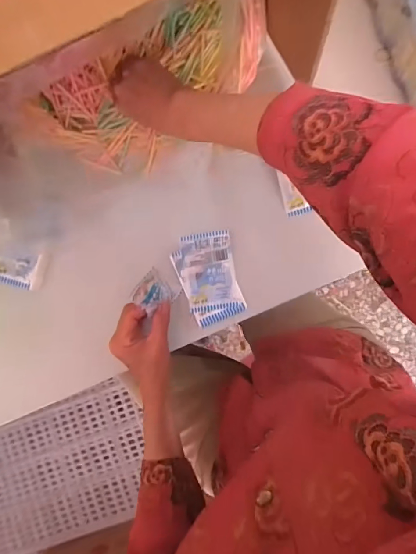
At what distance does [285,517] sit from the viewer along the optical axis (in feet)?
0.87

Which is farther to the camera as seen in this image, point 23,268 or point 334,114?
point 23,268

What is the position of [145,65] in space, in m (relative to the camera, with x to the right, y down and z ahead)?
(-0.070, -0.237, 0.389)

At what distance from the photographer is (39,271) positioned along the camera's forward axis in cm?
46.8

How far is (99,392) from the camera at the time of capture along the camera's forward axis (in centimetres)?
81.1

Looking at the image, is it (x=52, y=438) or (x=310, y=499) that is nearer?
(x=310, y=499)

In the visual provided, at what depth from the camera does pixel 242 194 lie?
1.534ft

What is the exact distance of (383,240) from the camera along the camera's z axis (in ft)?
0.80

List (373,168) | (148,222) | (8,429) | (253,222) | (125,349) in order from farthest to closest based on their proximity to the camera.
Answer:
(8,429), (148,222), (253,222), (125,349), (373,168)

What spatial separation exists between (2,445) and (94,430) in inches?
8.60

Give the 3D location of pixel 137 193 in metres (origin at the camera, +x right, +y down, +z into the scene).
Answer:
(-0.101, -0.120, 0.497)

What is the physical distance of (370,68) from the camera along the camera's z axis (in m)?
0.48

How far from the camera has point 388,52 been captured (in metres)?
0.47

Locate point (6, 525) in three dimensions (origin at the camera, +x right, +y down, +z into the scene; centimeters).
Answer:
(-46.8, 57.9, 81.0)

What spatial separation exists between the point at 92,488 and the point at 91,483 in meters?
0.01

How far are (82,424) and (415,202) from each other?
81.6cm

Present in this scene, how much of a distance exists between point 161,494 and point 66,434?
1.648 feet

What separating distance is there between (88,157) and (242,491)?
0.44 metres

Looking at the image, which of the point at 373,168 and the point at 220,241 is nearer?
the point at 373,168

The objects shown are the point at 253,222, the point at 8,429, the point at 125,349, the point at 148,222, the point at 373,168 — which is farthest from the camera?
the point at 8,429

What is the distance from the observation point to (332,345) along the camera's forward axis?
517 mm

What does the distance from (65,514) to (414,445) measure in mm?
878

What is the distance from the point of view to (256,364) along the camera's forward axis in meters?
0.56
